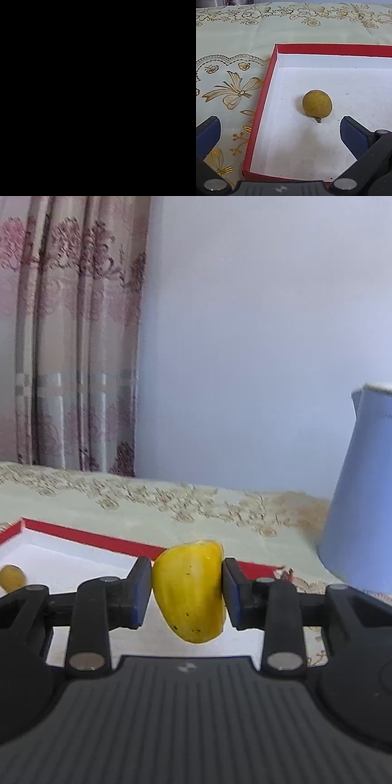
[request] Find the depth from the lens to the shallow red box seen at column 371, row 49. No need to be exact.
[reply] 285mm.
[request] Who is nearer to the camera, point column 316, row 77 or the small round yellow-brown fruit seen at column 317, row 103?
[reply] The small round yellow-brown fruit seen at column 317, row 103.
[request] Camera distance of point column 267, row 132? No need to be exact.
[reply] 222mm.
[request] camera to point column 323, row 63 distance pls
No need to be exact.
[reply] 296mm.
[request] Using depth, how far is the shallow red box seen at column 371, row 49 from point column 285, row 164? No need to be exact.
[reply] 192mm.
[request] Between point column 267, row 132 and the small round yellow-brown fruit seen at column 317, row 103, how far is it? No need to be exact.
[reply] 57mm.
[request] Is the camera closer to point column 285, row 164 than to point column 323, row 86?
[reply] Yes.
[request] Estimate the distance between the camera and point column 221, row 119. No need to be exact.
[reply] 236mm.
